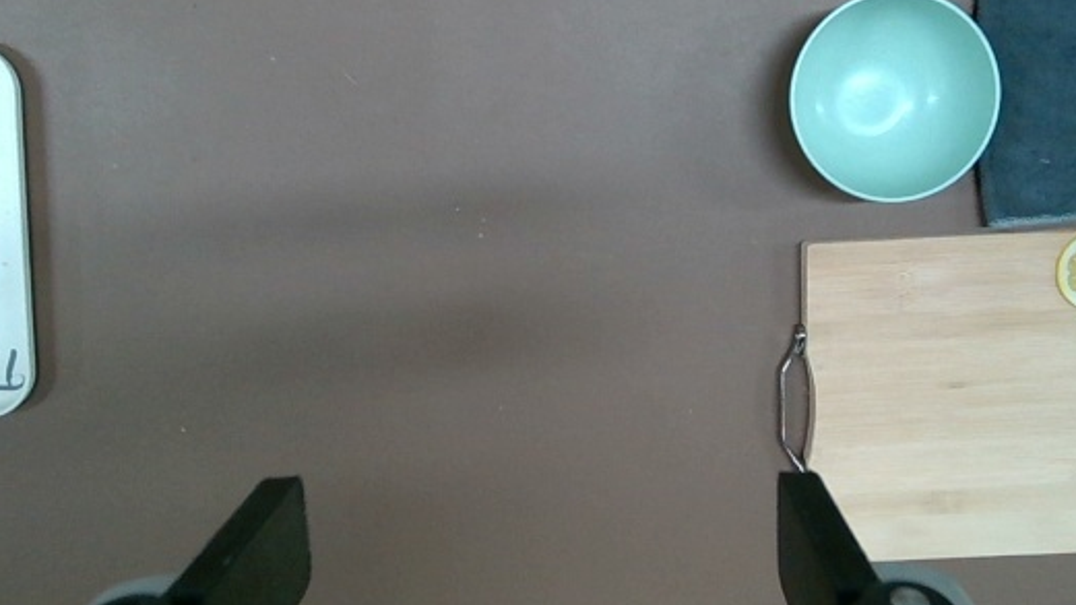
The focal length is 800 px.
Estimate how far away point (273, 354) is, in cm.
57.0
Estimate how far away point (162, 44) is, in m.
0.547
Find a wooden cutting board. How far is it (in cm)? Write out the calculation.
Location: (979, 428)
Opposite edges: (1025, 231), (1038, 551)
Apparent span = sqrt((1038 - 1025)^2 + (551 - 231)^2) = 320 px
True span: about 23.5 cm
Depth = focal length * true span / apparent span = 800 * 23.5 / 320 = 58.8 cm
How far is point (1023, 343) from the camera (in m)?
0.559
